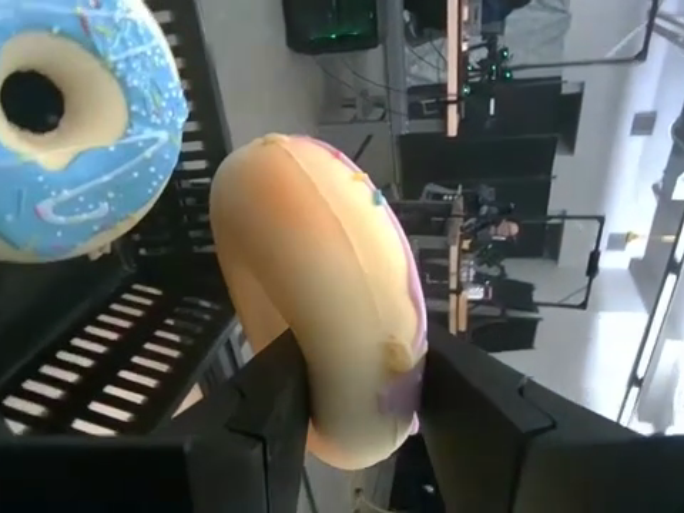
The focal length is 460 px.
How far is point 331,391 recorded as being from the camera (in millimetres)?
87

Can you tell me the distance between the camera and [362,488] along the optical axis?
395.6 cm

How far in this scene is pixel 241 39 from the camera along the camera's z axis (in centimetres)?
196.8

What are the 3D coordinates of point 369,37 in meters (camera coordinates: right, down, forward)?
(0.139, -1.117, 2.369)

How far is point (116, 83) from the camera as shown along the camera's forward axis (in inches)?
4.60

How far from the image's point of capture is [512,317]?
3897 mm

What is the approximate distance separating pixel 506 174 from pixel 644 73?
42.28 inches

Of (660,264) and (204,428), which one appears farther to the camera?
(660,264)

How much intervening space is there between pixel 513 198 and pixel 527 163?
0.275 m

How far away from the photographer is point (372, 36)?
2363 mm

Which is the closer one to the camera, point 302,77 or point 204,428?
point 204,428

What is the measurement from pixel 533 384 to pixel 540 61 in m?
3.649

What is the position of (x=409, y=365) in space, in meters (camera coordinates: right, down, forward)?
(0.013, 0.020, 0.087)

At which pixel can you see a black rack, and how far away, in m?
(106, 378), 0.142 m

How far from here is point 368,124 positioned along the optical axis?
10.055ft

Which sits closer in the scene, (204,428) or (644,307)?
(204,428)

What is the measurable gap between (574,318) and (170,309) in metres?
4.261

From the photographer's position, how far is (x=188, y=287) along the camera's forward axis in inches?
7.12
